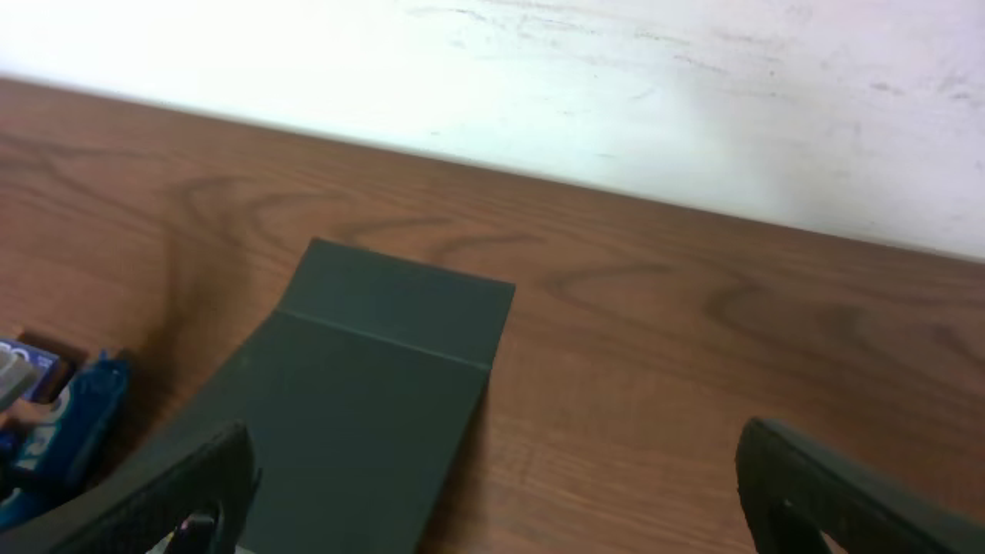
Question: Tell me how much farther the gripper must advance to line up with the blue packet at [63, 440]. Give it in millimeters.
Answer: 210 mm.

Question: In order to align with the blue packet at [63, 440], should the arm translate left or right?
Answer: Left.

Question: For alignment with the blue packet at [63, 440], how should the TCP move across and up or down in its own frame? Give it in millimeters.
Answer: Left: 317 mm; down: 195 mm.

